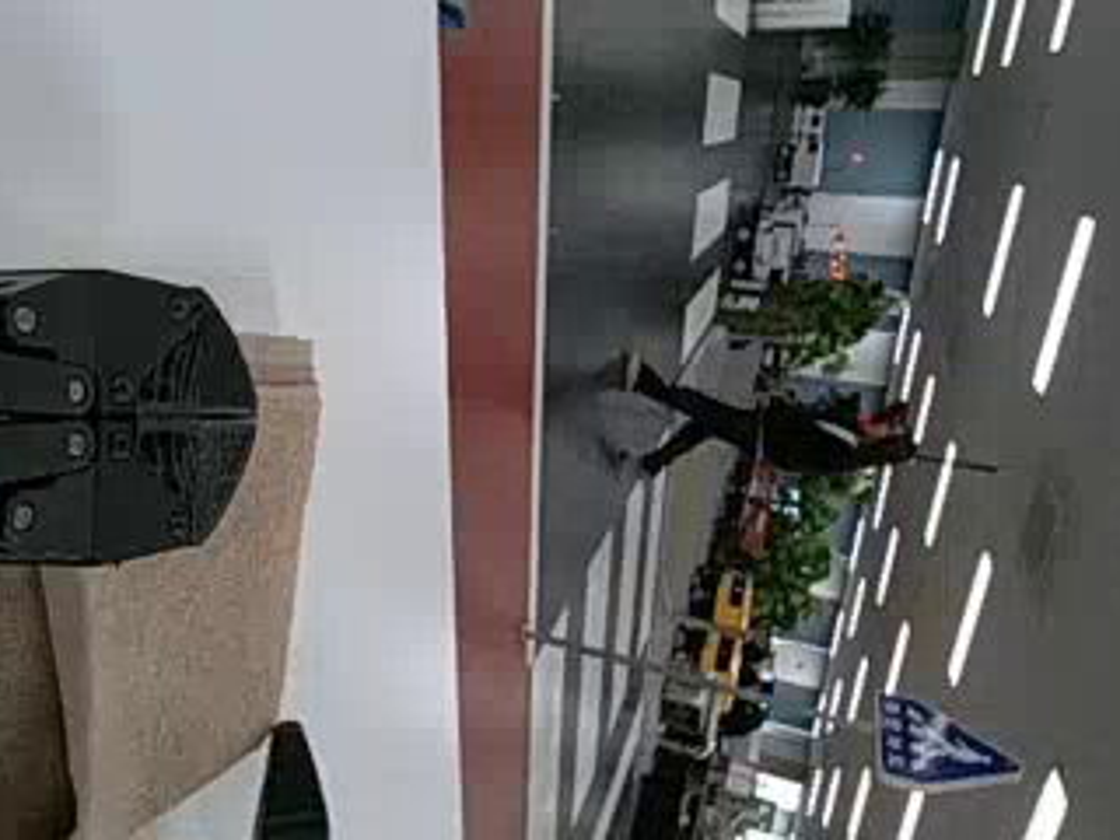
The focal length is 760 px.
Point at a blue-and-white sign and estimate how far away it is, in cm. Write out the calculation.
Position in the image: (932, 747)
Edge pixels: (875, 737), (1016, 761)
Size in the image = sqrt((1016 - 875)^2 + (761 - 737)^2) = 143 px
Physical size: about 51.5 cm
Depth = focal length * physical size / size in the image = 760 * 51.5 / 143 = 273.7 cm
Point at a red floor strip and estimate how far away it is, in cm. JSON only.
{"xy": [498, 351], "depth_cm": 286.3}
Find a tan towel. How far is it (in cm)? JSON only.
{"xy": [204, 645], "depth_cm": 30.5}
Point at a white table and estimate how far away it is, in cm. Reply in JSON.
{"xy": [369, 526], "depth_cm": 47.4}
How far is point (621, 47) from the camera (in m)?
3.702
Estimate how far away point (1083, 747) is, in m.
3.861
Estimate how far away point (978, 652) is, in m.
5.900
